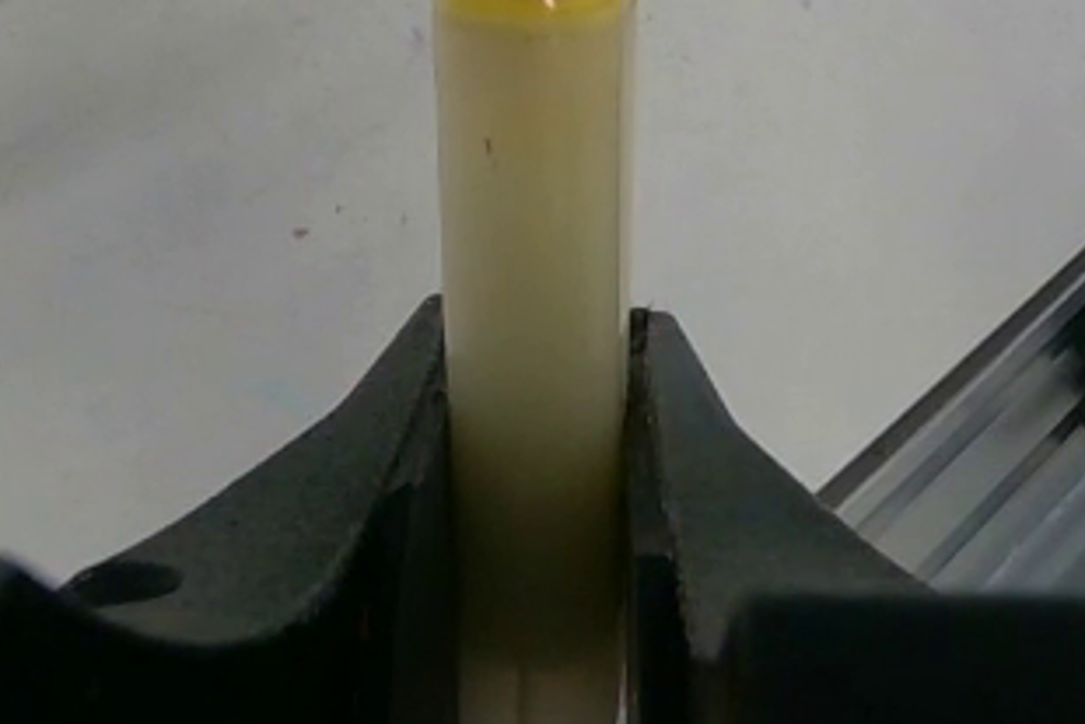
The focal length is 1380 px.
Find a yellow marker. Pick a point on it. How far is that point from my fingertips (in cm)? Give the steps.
Where the fingertips would meet: pixel (560, 333), depth ≈ 14.9 cm
Yellow marker: pixel (537, 1), depth ≈ 9.8 cm
Forward = object depth − fingertip depth = 9.8 − 14.9 = -5.1 cm
Right of the fingertips ≈ 0.0 cm
Down from the fingertips ≈ -3.0 cm
Distance = √(forward² + right² + down²) = √((-5.1)² + 0.0² + (-3.0)²) = 5.9 cm
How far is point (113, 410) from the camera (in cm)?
30.4
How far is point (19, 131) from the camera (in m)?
0.291
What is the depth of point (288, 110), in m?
0.326
